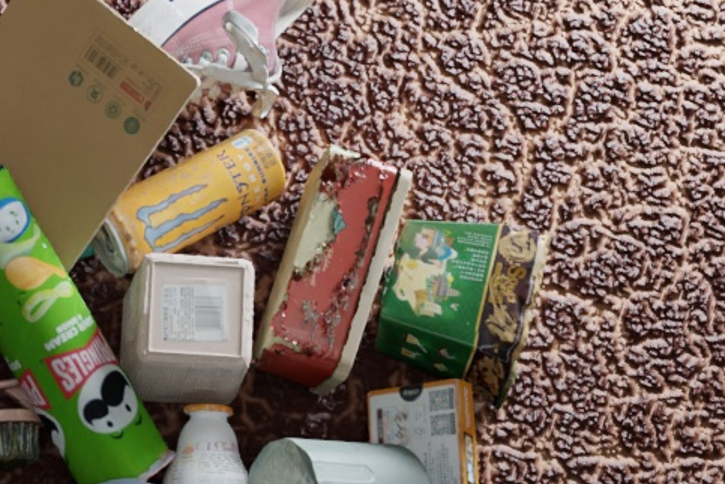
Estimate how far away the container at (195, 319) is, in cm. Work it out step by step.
Edge pixels: (184, 254), (184, 404)
Real size ≈ 10.6 cm
Size in the image = 404 - 254 = 150 px
Focal length ≈ 1380 px
Distance from the camera = focal length × real size / size in the image = 1380 × 10.6 / 150 = 97.5 cm
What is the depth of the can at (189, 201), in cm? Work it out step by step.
Edge pixels: (94, 249), (281, 156)
Real size ≈ 15.4 cm
Size in the image = √((281 - 94)² + (249 - 156)²) = 209 px
Distance from the camera = focal length × real size / size in the image = 1380 × 15.4 / 209 = 101.7 cm
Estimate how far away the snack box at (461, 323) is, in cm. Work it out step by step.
Edge pixels: (539, 232), (488, 405)
Real size ≈ 13.2 cm
Size in the image = √((539 - 488)² + (405 - 232)²) = 180 px
Distance from the camera = focal length × real size / size in the image = 1380 × 13.2 / 180 = 101.2 cm
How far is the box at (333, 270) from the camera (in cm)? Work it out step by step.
Edge pixels: (368, 158), (293, 382)
Real size ≈ 17.3 cm
Size in the image = √((368 - 293)² + (382 - 158)²) = 236 px
Distance from the camera = focal length × real size / size in the image = 1380 × 17.3 / 236 = 101.2 cm
